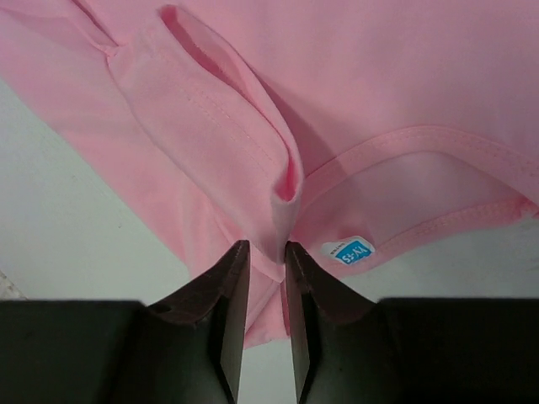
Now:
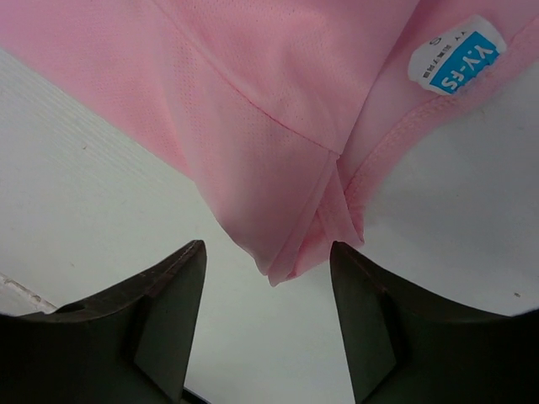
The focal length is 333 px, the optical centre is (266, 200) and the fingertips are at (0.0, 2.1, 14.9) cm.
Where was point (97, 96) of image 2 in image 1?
[138, 204]
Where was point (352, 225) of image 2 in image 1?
[283, 324]
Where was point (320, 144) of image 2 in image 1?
[267, 275]
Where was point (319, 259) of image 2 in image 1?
[259, 342]
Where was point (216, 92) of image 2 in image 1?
[213, 228]
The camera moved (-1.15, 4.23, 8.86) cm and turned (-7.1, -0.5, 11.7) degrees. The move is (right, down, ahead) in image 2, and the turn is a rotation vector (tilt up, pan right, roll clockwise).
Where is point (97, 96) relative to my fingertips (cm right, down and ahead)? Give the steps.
In image 1: (138, 204)
Lens distortion: small
Without the rotation = (138, 204) rotated by (7.1, 0.5, -11.7) degrees = (140, 189)
Parallax in y = 189 − 96 = 93 px
Pixels from centre = 189 − 200 = -11 px
Depth = (focal length × move down − pixels from centre × move ahead) ÷ parallax = (333 × 4.23 − (-11) × 8.86) ÷ 93 = (1408.59 − (-97.46)) ÷ 93 = 1506.05 ÷ 93 = 16.2 cm
Right of the camera = (x − centre x) × depth ÷ focal length = (97 − 266) × 16.2 ÷ 333 = -8.2 cm
Down from the camera = (y − centre y) × depth ÷ focal length = (96 − 200) × 16.2 ÷ 333 = -5.1 cm
Offset = (right, down, depth) − fingertips = (-8.2, -5.1, 16.2) − (0.0, 2.1, 14.9) = (-8.2, -7.2, 1.3) cm
Is that point where the fingertips would close? no
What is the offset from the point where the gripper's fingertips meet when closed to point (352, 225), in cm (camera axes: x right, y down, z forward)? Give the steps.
In image 1: (283, 324)
Lens distortion: small
Without the rotation = (283, 324) rotated by (7.1, 0.5, -11.7) degrees = (305, 273)
Parallax in y = 273 − 225 = 48 px
Pixels from centre = 273 − 200 = 73 px
Depth = (focal length × move down − pixels from centre × move ahead) ÷ parallax = (333 × 4.23 − 73 × 8.86) ÷ 48 = (1408.59 − 646.78) ÷ 48 = 761.81 ÷ 48 = 15.9 cm
Right of the camera = (x − centre x) × depth ÷ focal length = (352 − 266) × 15.9 ÷ 333 = 4.1 cm
Down from the camera = (y − centre y) × depth ÷ focal length = (225 − 200) × 15.9 ÷ 333 = 1.2 cm
Offset = (right, down, depth) − fingertips = (4.1, 1.2, 15.9) − (0.0, 2.1, 14.9) = (4.1, -0.9, 1.0) cm
Is that point where the fingertips would close? maybe
